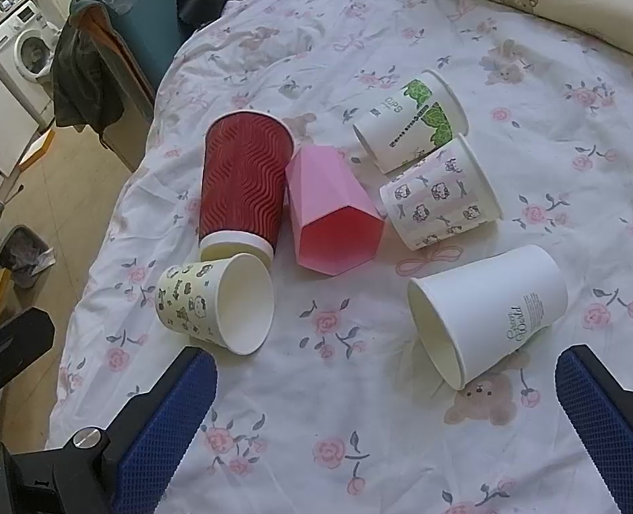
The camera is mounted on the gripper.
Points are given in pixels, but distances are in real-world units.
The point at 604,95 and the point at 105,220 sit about 145 centimetres from each other.
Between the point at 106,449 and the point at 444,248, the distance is 26 centimetres.
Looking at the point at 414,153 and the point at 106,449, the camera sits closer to the point at 106,449.
